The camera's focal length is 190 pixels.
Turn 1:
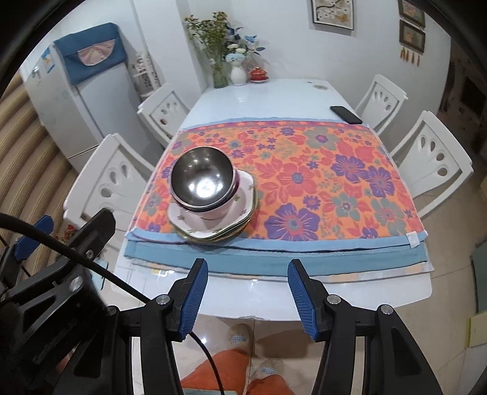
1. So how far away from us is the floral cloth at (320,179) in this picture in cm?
43.8 cm.
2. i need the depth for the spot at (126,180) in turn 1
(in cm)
55.6 cm.
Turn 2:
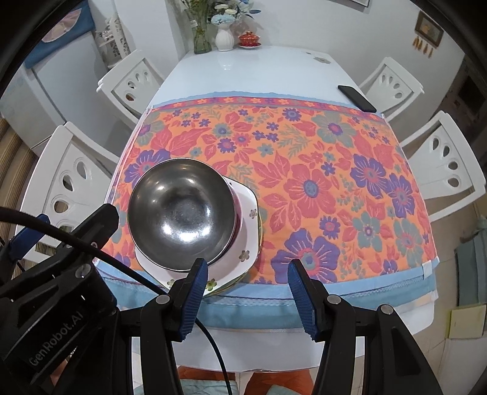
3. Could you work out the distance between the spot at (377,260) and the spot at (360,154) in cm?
24.5 cm.
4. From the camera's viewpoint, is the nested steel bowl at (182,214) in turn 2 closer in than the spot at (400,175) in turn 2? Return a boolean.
True
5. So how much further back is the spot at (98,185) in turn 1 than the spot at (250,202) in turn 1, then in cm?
7.2 cm.
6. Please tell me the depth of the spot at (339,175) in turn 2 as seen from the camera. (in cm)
34.3 cm.
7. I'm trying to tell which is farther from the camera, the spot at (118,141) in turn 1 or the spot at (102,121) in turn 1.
The spot at (102,121) in turn 1.
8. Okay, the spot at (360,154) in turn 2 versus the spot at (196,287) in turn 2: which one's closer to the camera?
The spot at (196,287) in turn 2.
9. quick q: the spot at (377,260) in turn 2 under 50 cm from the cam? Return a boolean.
True
